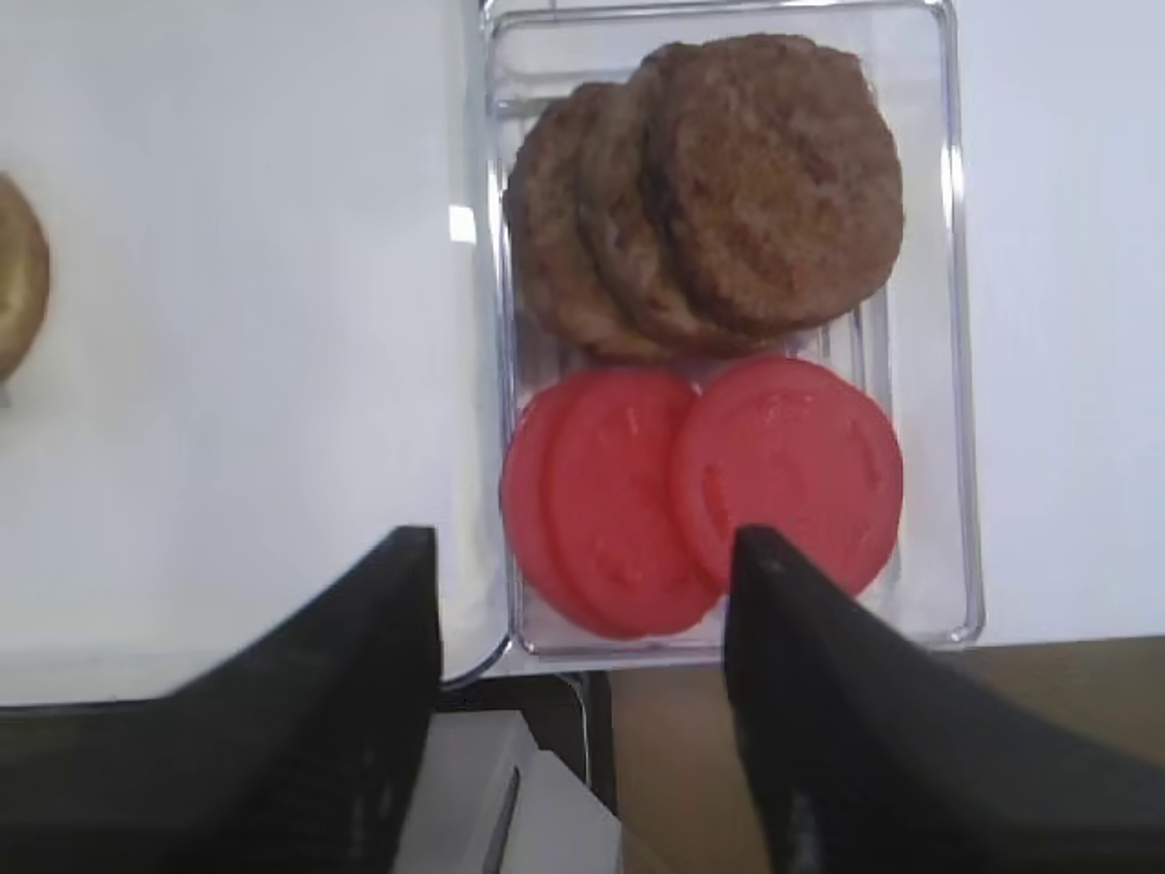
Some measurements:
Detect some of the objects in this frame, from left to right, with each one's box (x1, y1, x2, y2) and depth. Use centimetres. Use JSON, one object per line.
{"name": "brown burger patty", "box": [0, 175, 49, 382], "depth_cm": 28.9}
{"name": "clear plastic tray", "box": [484, 0, 985, 666], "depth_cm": 30.0}
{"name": "red round disc", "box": [501, 373, 633, 639], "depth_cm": 24.1}
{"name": "brown burger patty", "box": [504, 84, 672, 361], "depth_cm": 24.9}
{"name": "red round disc", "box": [546, 371, 719, 635], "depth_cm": 25.2}
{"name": "brown burger patty", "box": [577, 44, 759, 355], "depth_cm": 24.5}
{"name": "brown burger patty", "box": [646, 35, 903, 335], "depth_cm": 25.6}
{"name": "red round disc", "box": [672, 355, 903, 595], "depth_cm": 27.9}

